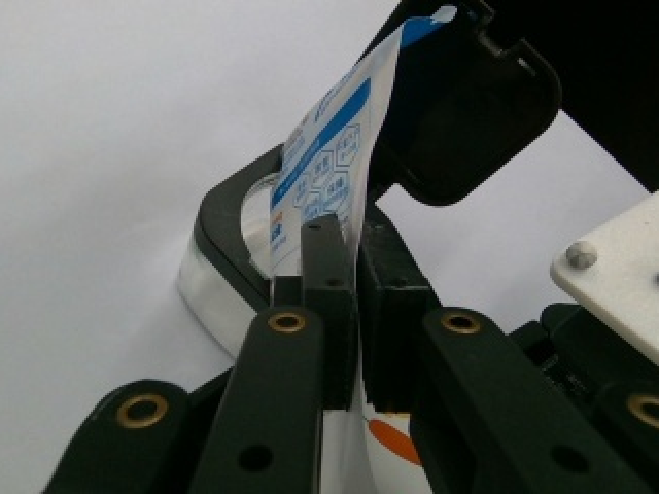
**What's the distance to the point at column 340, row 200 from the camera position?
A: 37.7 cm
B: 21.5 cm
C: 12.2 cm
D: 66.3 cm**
C: 12.2 cm

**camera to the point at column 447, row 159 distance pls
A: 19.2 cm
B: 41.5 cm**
A: 19.2 cm

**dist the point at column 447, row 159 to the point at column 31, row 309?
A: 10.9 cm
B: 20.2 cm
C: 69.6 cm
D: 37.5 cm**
B: 20.2 cm

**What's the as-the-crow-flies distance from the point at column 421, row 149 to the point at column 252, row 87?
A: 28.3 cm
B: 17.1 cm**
B: 17.1 cm

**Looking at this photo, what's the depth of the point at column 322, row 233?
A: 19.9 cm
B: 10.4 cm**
B: 10.4 cm

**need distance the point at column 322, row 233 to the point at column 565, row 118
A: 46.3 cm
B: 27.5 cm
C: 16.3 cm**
A: 46.3 cm

